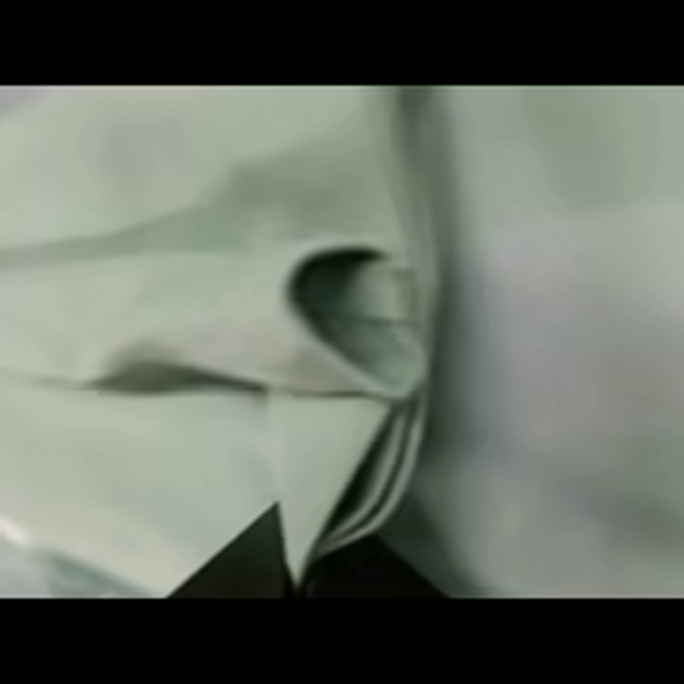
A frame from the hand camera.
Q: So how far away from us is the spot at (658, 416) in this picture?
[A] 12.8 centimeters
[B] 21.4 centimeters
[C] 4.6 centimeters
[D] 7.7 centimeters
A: [A]
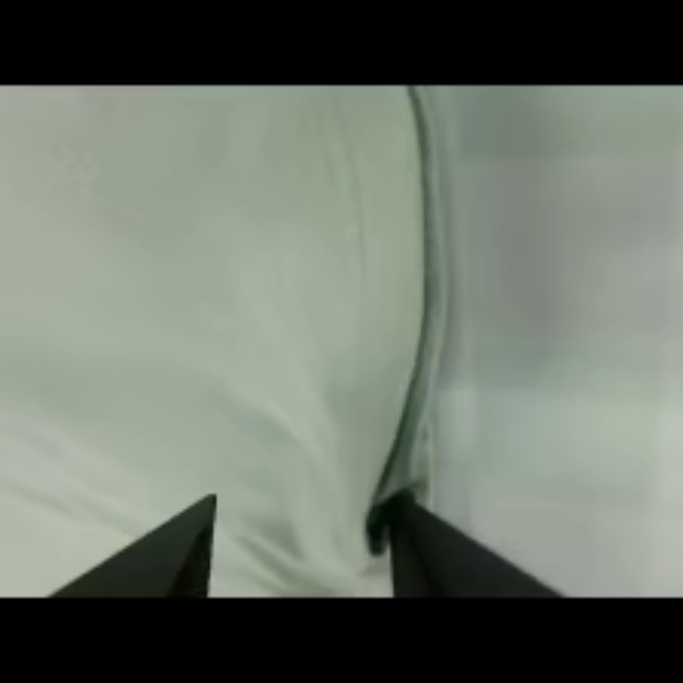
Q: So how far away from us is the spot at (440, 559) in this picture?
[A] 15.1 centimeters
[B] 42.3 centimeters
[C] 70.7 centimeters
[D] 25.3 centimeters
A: [A]
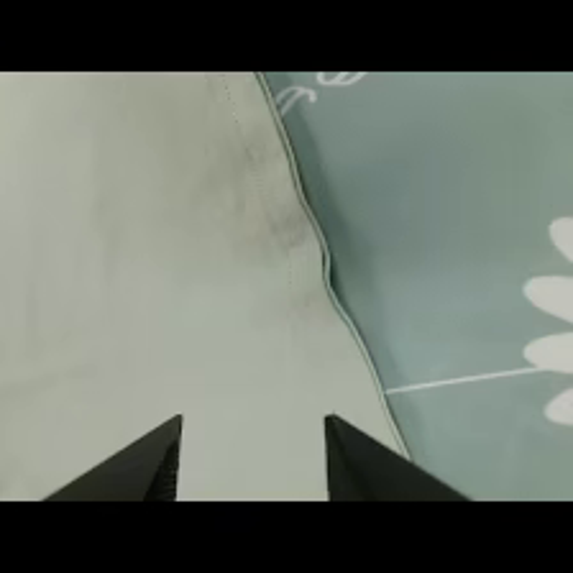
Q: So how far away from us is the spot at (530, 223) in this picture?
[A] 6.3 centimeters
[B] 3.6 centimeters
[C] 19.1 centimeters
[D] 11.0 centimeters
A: [C]
